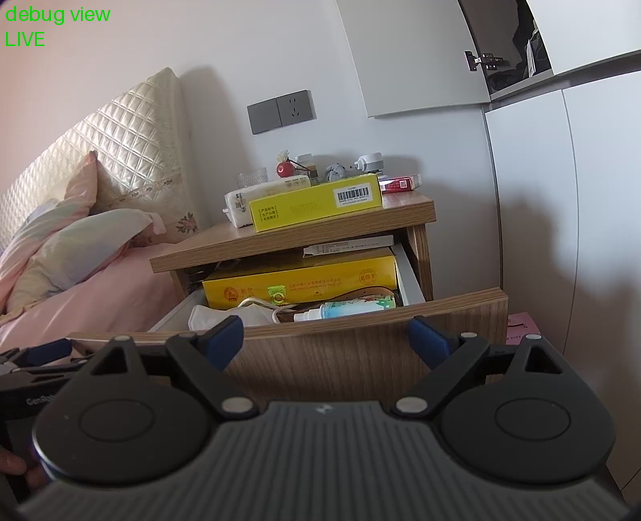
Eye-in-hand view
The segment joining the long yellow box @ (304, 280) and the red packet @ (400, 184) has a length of 21.0 cm.
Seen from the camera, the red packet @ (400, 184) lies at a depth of 45.1 cm.
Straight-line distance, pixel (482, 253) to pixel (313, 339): 81.4 cm.
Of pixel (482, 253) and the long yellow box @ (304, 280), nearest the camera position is the long yellow box @ (304, 280).
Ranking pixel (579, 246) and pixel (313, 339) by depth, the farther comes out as pixel (579, 246).
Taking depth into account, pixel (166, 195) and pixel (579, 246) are 94.7 cm apart.
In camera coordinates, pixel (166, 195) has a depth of 70.0 cm.
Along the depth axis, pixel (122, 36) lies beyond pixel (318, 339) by 54.5 cm.
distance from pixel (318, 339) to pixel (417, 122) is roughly 73.7 cm
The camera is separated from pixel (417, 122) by 72.4 cm.
